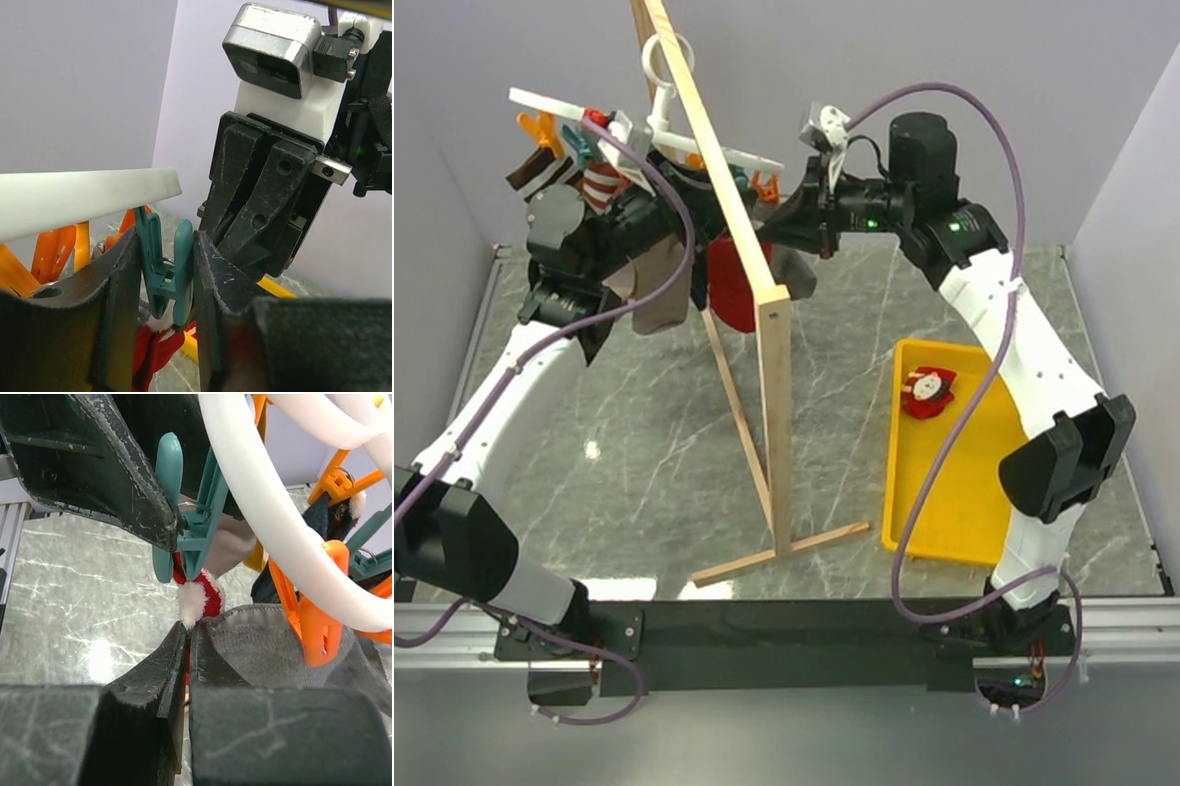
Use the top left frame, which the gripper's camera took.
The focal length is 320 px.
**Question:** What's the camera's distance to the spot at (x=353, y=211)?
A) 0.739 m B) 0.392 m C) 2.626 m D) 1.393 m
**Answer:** A)

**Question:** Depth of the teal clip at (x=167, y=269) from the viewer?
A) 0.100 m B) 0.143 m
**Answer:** B)

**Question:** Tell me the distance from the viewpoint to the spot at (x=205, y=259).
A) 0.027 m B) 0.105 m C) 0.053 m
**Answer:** B)

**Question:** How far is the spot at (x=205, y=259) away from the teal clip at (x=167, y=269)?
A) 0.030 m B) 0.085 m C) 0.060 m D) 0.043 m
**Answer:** D)

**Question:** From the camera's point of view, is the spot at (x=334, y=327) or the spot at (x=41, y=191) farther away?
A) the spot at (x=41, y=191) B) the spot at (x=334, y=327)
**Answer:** A)

